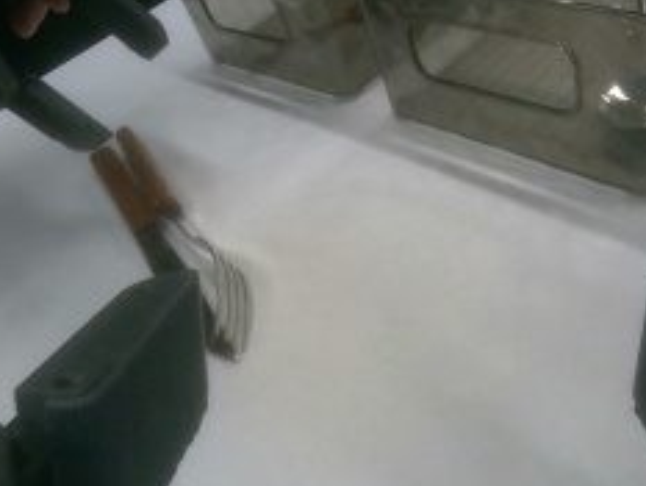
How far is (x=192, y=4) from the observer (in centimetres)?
40.4

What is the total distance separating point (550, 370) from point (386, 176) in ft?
0.425

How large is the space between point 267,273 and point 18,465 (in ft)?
0.670

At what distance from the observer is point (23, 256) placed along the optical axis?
1.112 feet

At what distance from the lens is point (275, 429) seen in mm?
209

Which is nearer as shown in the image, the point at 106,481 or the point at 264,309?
the point at 106,481

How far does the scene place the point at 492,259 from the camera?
231 mm

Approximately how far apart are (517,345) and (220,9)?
28.5 cm

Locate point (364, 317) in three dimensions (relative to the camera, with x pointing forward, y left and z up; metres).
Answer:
(0.231, -0.016, -0.029)

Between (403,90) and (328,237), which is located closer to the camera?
(328,237)

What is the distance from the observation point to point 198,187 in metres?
0.333

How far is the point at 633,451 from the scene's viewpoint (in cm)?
16.4

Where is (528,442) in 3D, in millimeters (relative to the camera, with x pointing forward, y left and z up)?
(176, -62, -60)

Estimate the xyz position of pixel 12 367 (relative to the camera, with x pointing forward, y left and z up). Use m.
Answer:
(0.277, 0.138, -0.056)

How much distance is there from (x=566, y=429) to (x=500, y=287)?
60 millimetres

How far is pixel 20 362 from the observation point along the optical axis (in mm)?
278

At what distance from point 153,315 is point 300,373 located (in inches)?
5.77

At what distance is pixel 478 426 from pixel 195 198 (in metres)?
0.200

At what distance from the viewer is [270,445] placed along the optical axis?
0.672ft

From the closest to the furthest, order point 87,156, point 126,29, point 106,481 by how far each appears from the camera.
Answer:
point 106,481 < point 126,29 < point 87,156

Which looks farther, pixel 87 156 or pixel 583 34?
pixel 87 156

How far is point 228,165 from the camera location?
338 mm

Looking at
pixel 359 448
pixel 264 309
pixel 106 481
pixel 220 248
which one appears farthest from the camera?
pixel 220 248
